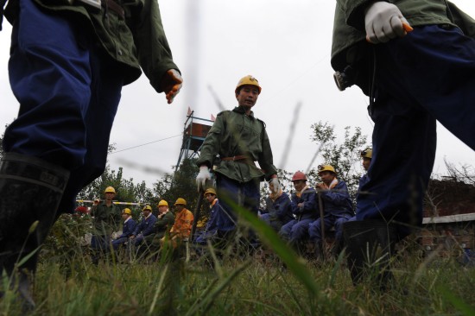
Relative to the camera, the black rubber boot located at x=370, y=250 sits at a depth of 3.50 metres.
